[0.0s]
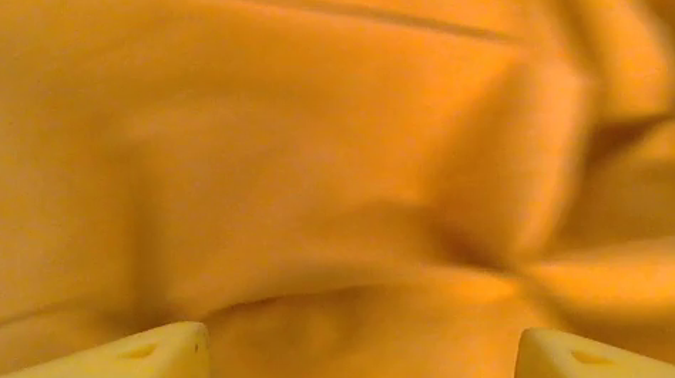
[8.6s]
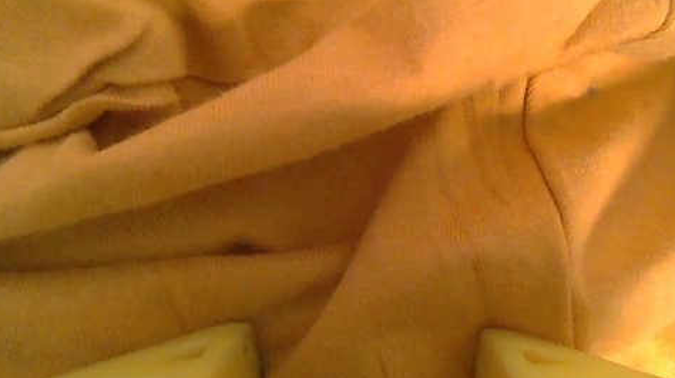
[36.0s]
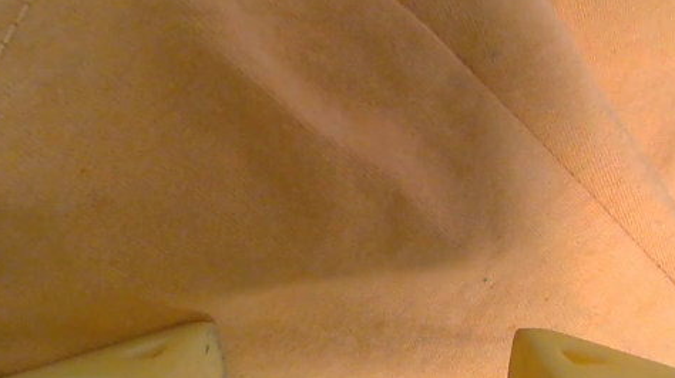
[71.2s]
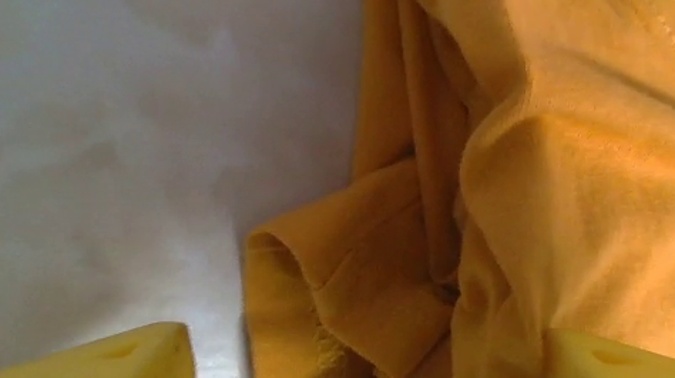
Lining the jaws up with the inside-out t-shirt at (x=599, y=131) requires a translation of 1.6 inches to the right and 1.3 inches up.
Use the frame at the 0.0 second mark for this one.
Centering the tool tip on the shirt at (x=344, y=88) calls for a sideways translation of 0.3 inches to the left.
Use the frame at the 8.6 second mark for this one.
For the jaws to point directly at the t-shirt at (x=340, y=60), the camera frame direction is up.
